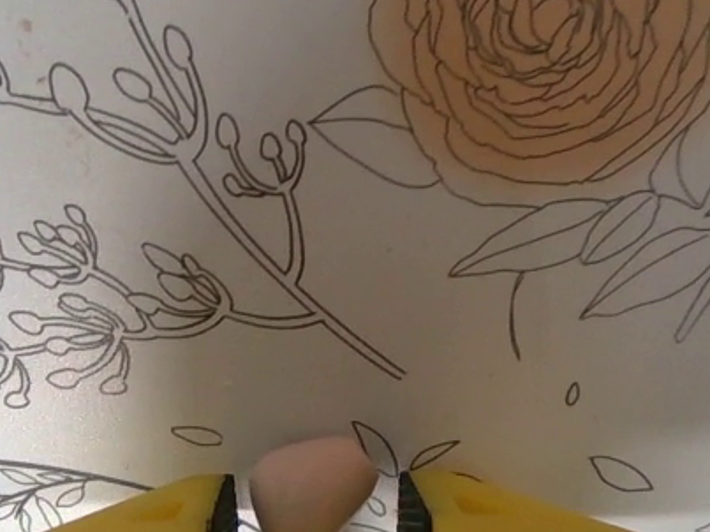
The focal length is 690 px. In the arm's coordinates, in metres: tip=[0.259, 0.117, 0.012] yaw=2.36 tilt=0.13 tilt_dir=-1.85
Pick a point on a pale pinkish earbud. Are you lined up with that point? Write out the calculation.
Pale pinkish earbud: at (309, 497)
Where the gripper would land: (318, 504)
Offset right in the picture ≈ -0.001 m
Offset up in the picture ≈ 0.003 m
Picture right, in the arm's axes = (cos(yaw), sin(yaw)) = (cos(2.36), sin(2.36)) = (-0.710, 0.704)
Picture up, in the arm's axes = (-sin(yaw), cos(yaw)) = (-0.704, -0.710)
Move = offset right × picture right + offset up × picture up = -0.001 × (-0.710, 0.704) + 0.003 × (-0.704, -0.710) = (-0.001, -0.003) m
New position = tip + move = (0.259, 0.117) + (-0.001, -0.003) = (0.258, 0.114) m
Distance to move = √((-0.001)² + (-0.003)²) = 0.003 m
Lined up (within 0.02 m)? 0.003 < 0.02, so yes
